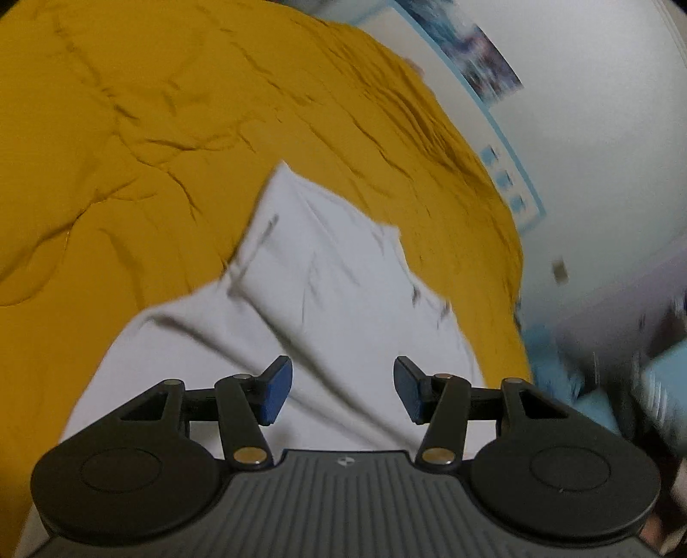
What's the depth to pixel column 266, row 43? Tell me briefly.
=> 0.519 meters or so.
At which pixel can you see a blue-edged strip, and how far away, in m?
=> column 507, row 176, 1.723 meters
